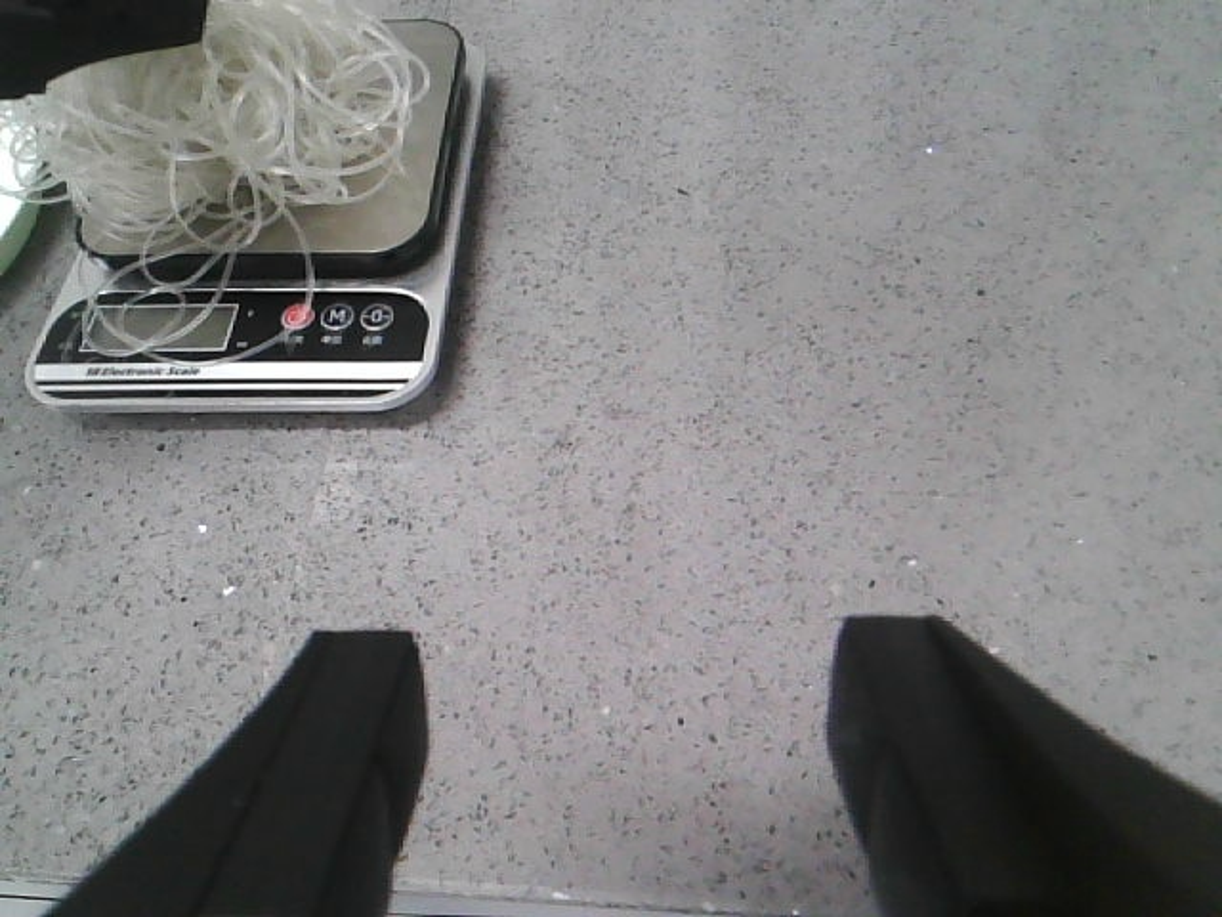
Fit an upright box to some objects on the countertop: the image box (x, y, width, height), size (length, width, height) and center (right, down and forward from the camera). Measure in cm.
electronic kitchen scale: [27, 21, 458, 392]; [19.0, 14.5, 3.7]; [-12.9, -9.8, 37.6] cm

